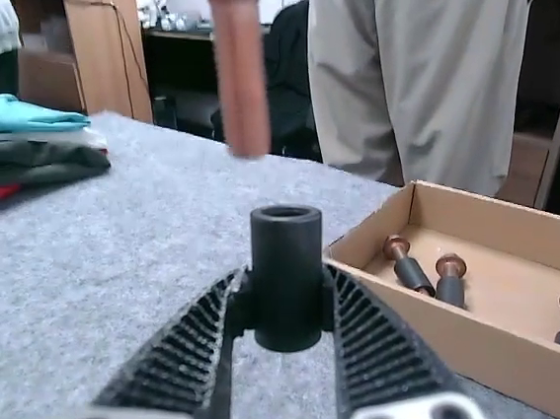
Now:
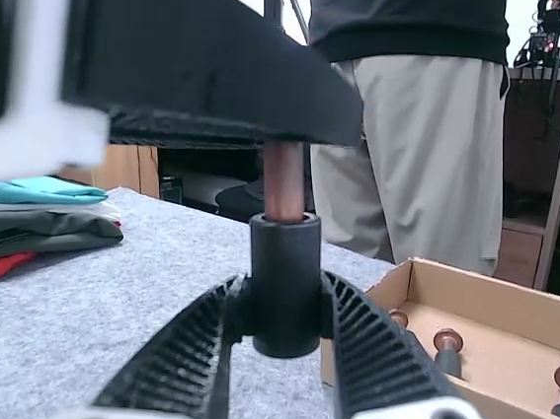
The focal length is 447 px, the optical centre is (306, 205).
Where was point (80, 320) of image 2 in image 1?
[70, 255]
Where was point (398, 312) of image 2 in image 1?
[399, 238]
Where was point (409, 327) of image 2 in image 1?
[410, 253]
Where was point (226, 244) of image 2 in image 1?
[220, 169]
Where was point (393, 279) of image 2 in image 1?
[394, 203]
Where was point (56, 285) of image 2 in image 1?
[43, 219]
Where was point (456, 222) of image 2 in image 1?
[461, 138]
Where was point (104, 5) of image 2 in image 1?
out of view
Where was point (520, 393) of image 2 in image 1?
[524, 318]
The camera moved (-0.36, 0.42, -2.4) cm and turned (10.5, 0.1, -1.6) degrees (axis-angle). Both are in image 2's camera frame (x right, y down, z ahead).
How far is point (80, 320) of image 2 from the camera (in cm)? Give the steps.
Match in image 1: (70, 255)
Lens distortion: small
Corrected for the turn = (70, 255) rotated by (-10.5, -0.1, 1.6) degrees = (58, 334)
Shift in x = 58 - 80 = -22 px
Pixels from centre = 58 - 306 = -248 px
Depth = (focal length * move right - pixels from centre * move ahead) / shift = (447 * (-0.36) - (-248) * (-2.4)) / (-22) = (-160.92 - 595.2) / (-22) = -756.12 / (-22) = 34.4 cm
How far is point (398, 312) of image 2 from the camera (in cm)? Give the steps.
Match in image 1: (399, 238)
Lens distortion: small
Corrected for the turn = (399, 238) rotated by (-10.5, -0.1, 1.6) degrees = (399, 325)
Shift in y = 325 - 312 = 13 px
Pixels from centre = 325 - 205 = 120 px
Depth = (focal length * move down - pixels from centre * move ahead) / shift = (447 * 0.42 - 120 * (-2.4)) / 13 = (187.74 - (-288)) / 13 = 475.74 / 13 = 36.6 cm
